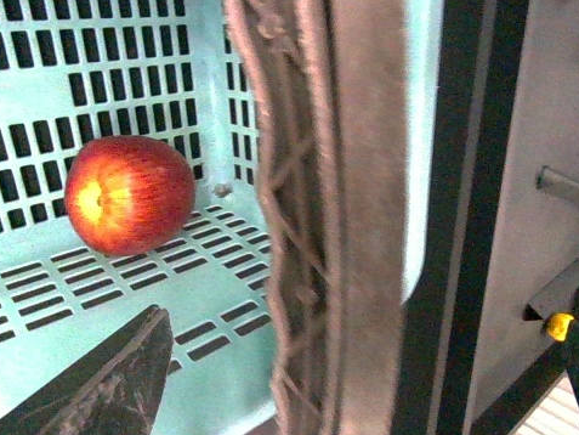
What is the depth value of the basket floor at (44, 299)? 301 mm.
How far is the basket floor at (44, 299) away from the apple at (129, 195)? 80 mm.
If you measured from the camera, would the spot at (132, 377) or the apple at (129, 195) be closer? The spot at (132, 377).
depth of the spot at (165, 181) 326 mm.
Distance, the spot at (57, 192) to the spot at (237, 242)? 128 mm.
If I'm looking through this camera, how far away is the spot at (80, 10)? 322 mm.
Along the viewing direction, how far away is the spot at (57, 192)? 342 mm.
